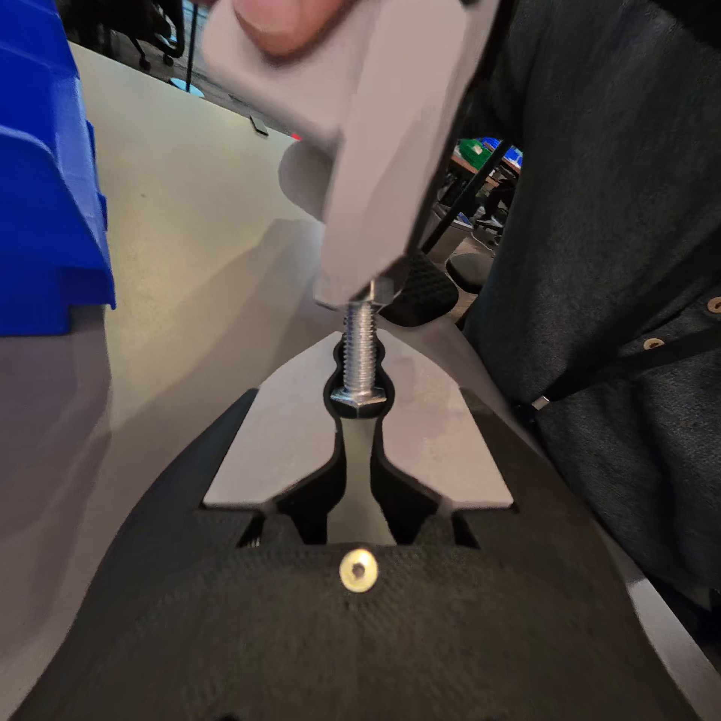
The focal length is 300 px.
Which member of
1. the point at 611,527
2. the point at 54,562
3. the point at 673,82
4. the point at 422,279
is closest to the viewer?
the point at 54,562

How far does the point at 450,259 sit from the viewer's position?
0.452 m

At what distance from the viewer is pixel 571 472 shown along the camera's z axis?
0.283 metres

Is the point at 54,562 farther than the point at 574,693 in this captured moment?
Yes

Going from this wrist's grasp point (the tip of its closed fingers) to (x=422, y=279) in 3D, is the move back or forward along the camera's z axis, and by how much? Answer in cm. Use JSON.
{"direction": "forward", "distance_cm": 23.3}

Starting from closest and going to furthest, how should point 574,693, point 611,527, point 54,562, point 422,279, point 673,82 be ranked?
point 574,693, point 54,562, point 673,82, point 611,527, point 422,279

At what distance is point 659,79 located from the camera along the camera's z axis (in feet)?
0.684

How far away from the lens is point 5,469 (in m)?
0.116

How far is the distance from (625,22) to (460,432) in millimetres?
342

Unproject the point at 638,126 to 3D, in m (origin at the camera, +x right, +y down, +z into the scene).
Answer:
(0.202, -0.170, 0.220)

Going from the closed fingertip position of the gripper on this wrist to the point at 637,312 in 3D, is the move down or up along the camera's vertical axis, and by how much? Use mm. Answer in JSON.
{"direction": "up", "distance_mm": 27}

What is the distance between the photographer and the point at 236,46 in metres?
0.060

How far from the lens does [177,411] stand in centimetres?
16.0

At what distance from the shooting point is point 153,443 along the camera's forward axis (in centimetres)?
14.5

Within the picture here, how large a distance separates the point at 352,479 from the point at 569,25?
1.282 feet

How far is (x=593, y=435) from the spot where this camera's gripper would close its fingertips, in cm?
24.9

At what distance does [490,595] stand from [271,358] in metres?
0.188

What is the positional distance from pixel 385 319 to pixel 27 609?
0.284 meters

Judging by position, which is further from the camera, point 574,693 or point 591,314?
point 591,314

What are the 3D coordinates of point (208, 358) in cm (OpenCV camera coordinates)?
(-9.4, -0.2, 18.7)

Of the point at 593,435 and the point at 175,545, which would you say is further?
the point at 593,435

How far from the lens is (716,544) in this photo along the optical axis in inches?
8.60

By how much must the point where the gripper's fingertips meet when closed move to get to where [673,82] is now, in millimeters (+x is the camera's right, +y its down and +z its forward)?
(211, -177, 62)

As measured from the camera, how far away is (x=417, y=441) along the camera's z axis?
0.250ft

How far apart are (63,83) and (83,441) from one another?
0.771 ft

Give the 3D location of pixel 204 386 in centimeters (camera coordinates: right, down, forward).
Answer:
(-9.0, 1.5, 17.5)

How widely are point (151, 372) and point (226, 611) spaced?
0.156 m
